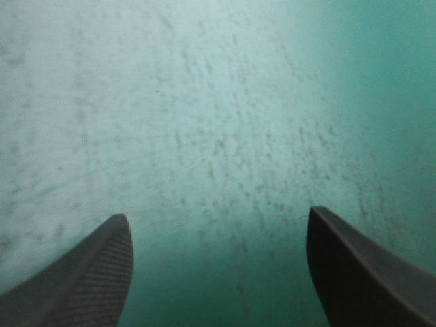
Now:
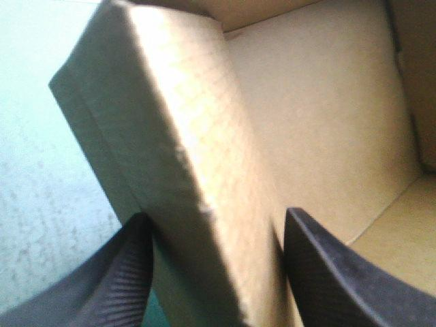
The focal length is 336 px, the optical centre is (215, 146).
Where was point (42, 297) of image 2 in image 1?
on the gripper
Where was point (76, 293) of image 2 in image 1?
on the gripper
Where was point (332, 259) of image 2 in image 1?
on the gripper
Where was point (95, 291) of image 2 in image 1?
on the gripper
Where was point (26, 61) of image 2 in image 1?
out of view
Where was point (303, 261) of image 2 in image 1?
on the gripper
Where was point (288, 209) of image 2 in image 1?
on the gripper
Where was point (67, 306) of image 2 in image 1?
on the gripper
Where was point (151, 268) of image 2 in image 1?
on the gripper
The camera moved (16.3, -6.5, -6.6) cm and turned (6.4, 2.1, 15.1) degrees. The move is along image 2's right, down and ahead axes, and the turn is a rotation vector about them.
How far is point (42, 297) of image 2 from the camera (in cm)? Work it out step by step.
In image 1: it moves with the camera, so can't triangulate
Depth ~ 7.0 cm
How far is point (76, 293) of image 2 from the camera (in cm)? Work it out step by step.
In image 1: it moves with the camera, so can't triangulate
Depth ~ 7.1 cm
